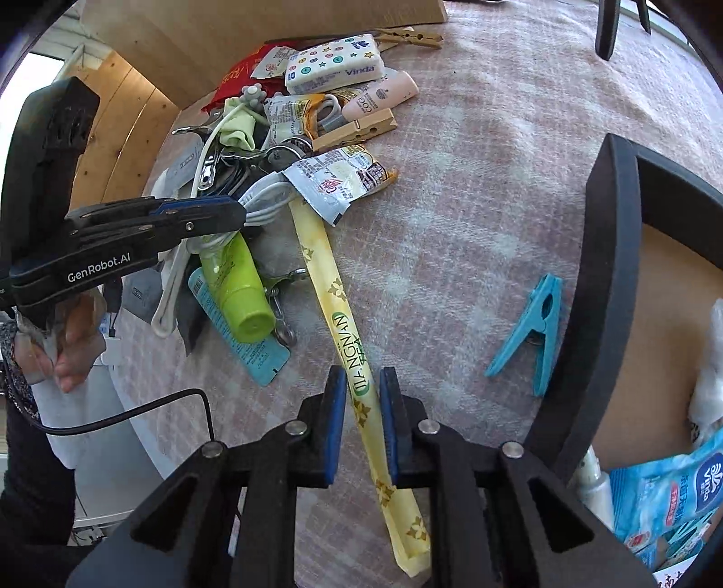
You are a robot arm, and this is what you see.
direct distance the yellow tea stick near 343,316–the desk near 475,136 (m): 0.131
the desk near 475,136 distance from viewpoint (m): 0.135
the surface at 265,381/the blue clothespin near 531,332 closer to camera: blue clothespin near 531,332
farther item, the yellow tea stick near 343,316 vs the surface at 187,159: surface at 187,159
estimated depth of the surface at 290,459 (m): 0.065
